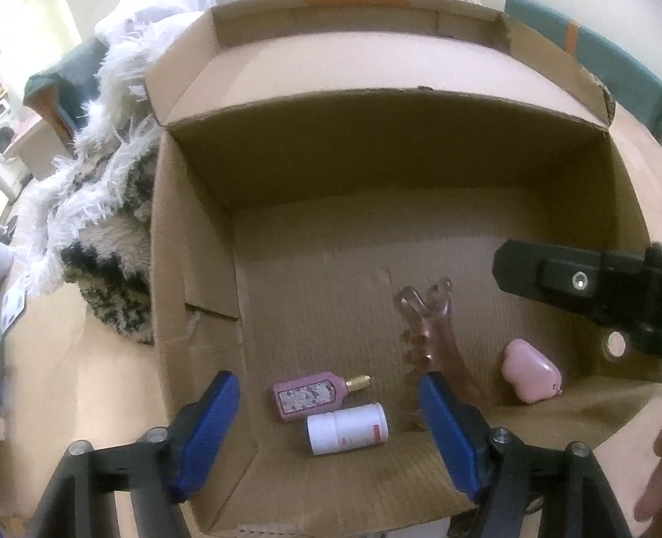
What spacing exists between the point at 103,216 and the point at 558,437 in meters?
0.320

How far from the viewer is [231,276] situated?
192 millimetres

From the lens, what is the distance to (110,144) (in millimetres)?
196

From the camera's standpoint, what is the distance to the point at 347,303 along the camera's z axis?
19.7 cm

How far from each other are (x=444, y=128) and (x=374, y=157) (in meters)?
0.046

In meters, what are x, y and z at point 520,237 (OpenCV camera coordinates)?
(0.155, -0.029, 0.210)

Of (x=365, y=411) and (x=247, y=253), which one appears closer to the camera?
(x=365, y=411)

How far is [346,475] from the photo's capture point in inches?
4.96

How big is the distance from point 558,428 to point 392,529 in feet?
0.362

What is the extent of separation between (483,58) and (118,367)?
388mm

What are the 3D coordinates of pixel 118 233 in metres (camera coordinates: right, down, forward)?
(-0.148, -0.028, 0.171)

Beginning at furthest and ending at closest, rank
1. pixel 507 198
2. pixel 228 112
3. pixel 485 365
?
pixel 507 198 > pixel 485 365 > pixel 228 112

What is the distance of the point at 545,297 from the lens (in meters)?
0.077

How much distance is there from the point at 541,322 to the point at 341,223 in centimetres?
17.6

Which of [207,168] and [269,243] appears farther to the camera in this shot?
[269,243]

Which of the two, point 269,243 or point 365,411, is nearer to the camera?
point 365,411

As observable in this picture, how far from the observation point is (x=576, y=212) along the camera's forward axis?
0.591 ft

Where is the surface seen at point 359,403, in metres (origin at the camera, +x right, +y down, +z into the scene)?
(0.019, 0.086, 0.178)

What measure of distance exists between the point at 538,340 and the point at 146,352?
312 millimetres

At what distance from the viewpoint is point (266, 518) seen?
0.089 m

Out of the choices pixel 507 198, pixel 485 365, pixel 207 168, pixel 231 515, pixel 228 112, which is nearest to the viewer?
pixel 231 515

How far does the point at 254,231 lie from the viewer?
0.684ft

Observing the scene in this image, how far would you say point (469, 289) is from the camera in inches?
7.84
